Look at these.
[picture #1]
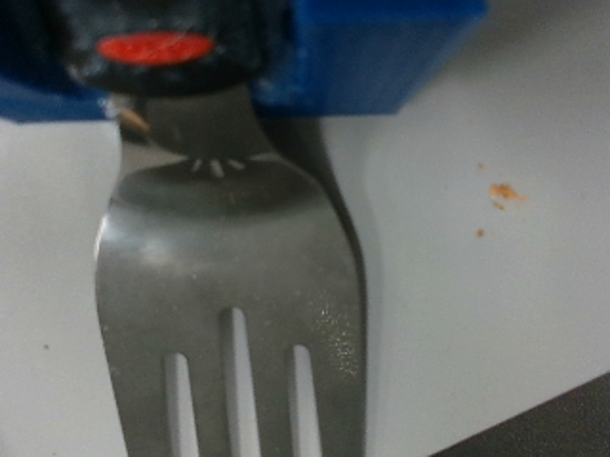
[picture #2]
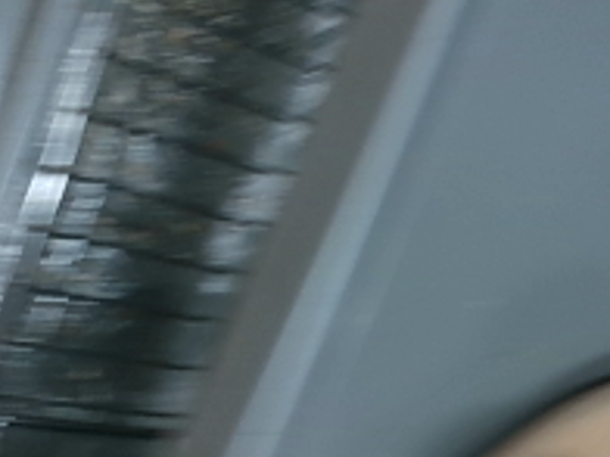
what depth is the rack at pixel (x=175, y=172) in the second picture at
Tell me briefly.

36.7 cm, roughly.

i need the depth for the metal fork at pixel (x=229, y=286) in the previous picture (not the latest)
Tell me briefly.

Depth: 9.3 cm.

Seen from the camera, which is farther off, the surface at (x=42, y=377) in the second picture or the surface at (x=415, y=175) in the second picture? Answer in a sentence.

The surface at (x=42, y=377) in the second picture, it's more distant.

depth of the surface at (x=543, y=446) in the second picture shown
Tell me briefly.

About 22.9 cm.

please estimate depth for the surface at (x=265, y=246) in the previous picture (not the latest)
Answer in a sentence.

It's about 9.0 cm away.

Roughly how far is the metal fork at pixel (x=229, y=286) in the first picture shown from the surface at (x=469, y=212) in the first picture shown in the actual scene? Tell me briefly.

Around 4.0 cm, point to point.

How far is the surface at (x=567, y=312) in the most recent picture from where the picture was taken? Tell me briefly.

Depth: 24.1 cm.

